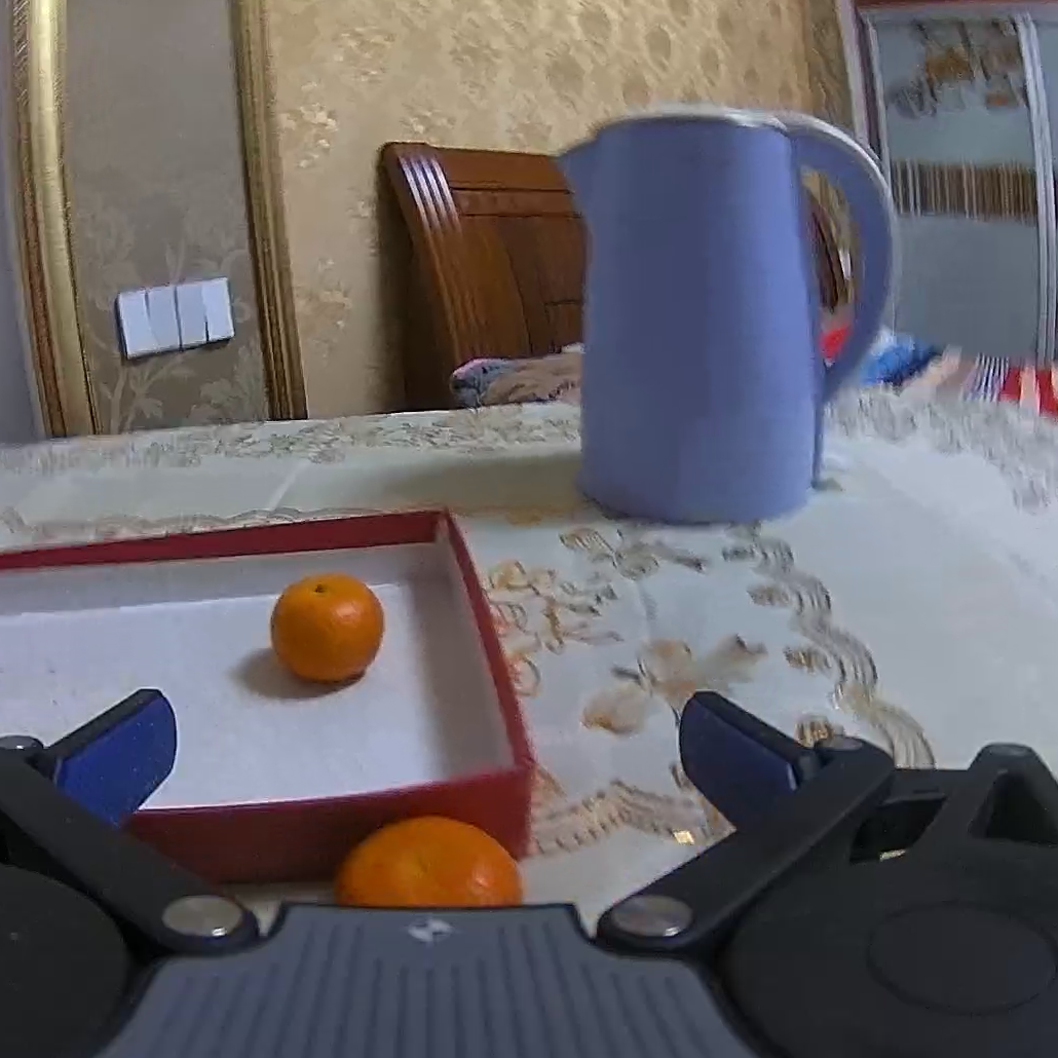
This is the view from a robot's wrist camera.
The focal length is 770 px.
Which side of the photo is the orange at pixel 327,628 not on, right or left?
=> right
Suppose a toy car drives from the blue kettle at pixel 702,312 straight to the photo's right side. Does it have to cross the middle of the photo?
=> no
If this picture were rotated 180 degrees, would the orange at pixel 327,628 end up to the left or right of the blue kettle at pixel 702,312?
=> right
